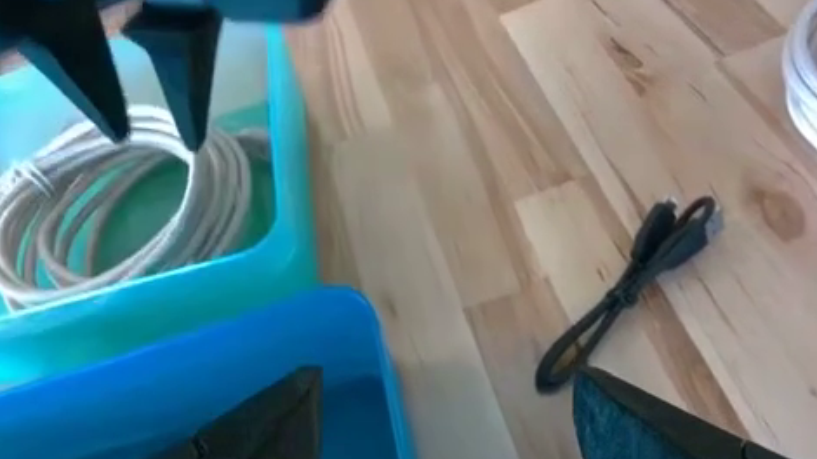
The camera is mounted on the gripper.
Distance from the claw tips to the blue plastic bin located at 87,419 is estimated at 22.0 cm.
